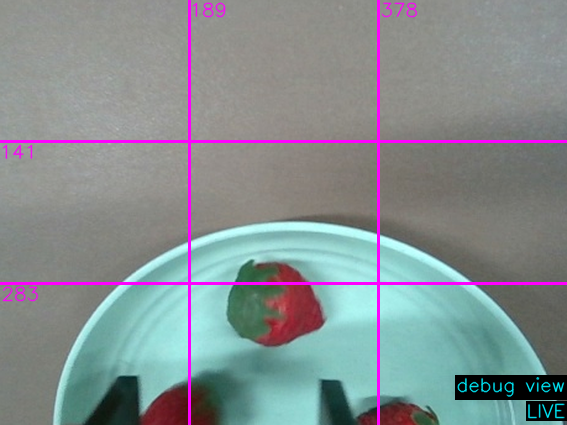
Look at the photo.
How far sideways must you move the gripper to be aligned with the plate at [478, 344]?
Right: 9.3 cm
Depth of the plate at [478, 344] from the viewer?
17.9 cm
